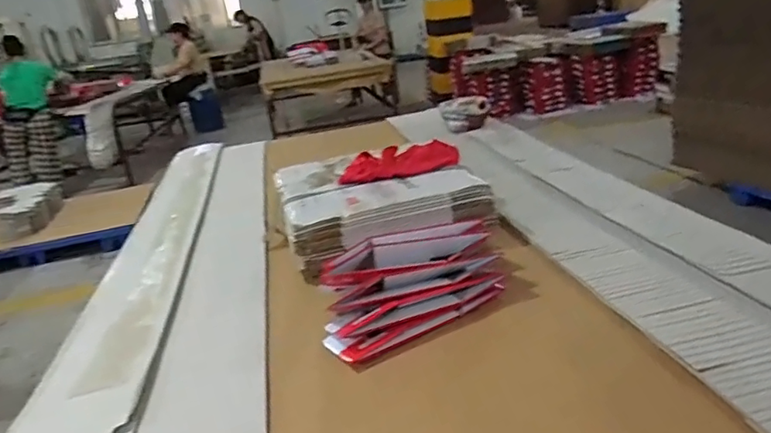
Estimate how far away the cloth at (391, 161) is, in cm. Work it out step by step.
Edges: (344, 169), (459, 153)
True size: about 29.4 cm
Size in the image = sqrt((459 - 344)^2 + (169 - 153)^2) = 116 px
Focal length: about 560 px
Depth = focal length * true size / size in the image = 560 * 29.4 / 116 = 141.9 cm
